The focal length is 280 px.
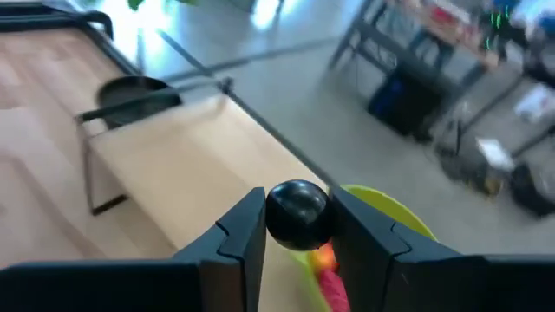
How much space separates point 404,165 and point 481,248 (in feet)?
2.56

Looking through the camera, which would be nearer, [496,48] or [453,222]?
[453,222]

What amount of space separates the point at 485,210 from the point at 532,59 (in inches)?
53.50

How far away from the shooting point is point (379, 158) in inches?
89.95

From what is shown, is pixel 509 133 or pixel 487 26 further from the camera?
pixel 509 133

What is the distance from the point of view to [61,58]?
548 millimetres

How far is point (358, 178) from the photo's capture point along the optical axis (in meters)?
2.03

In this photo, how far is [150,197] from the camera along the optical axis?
0.27 metres

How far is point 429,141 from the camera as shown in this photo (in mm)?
2735

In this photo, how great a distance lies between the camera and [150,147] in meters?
0.31

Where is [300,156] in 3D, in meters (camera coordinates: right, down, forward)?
(0.171, 0.016, 1.955)

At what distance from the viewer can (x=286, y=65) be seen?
2.75 m

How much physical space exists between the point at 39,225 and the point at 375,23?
3117 millimetres

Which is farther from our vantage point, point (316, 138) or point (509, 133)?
point (509, 133)

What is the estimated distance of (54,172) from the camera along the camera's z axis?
39.9 centimetres

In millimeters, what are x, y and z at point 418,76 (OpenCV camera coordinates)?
(1175, -638, 2314)

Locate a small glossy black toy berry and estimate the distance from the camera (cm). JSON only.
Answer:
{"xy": [297, 211], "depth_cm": 9.4}

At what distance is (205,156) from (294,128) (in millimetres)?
1834
